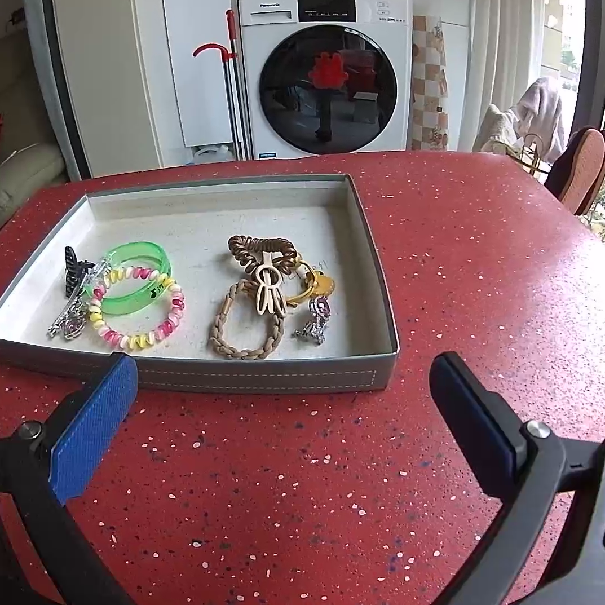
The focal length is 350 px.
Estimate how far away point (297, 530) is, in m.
0.127
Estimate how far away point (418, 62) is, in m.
1.097
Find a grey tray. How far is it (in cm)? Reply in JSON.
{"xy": [193, 219], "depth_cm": 34.3}
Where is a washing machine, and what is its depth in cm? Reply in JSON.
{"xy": [299, 28], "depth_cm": 98.1}
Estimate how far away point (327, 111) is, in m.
1.172
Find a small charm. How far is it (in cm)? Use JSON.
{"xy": [314, 329], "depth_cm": 21.4}
